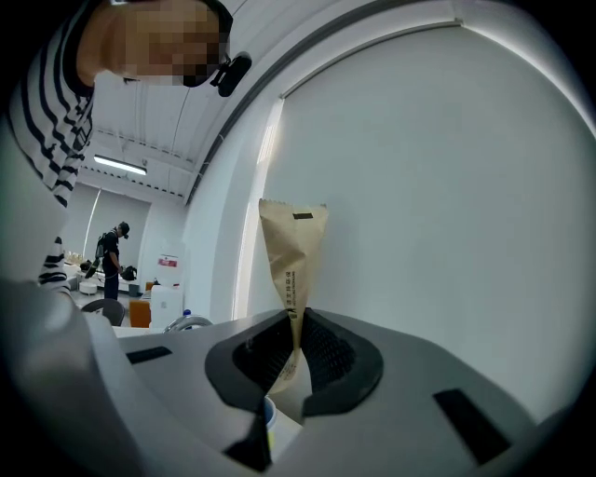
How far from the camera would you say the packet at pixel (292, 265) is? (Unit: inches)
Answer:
3.6
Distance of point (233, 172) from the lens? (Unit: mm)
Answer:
595
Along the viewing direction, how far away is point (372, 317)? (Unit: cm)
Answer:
25.3
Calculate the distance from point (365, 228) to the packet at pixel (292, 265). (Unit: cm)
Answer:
27.1
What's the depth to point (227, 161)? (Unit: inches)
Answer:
30.3
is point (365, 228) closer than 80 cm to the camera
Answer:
yes
